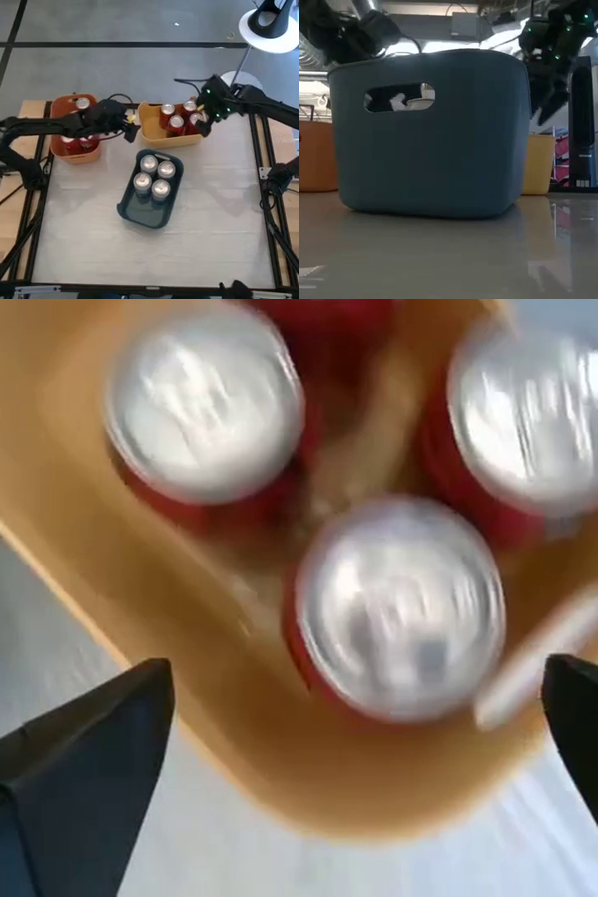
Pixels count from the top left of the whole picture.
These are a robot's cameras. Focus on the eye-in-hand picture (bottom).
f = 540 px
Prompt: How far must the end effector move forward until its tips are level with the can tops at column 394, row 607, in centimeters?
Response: 4.6

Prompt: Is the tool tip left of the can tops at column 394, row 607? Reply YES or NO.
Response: YES

